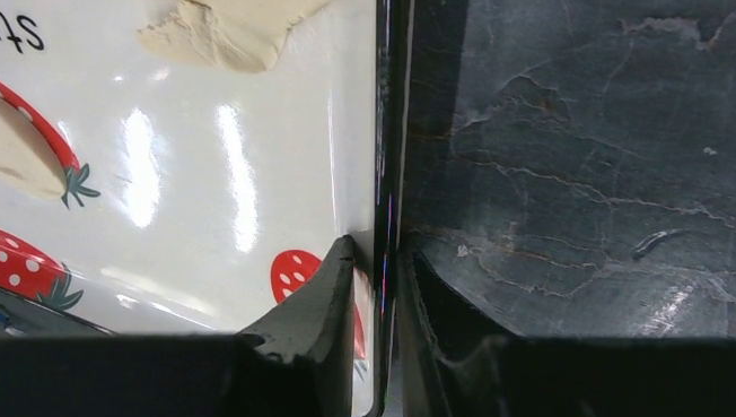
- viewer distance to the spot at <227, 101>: 0.136 m.
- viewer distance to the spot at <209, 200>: 0.170 m.
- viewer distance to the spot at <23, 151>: 0.188 m.
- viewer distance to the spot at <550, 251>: 0.131 m.
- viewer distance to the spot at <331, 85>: 0.119 m.
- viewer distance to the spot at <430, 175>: 0.130 m.
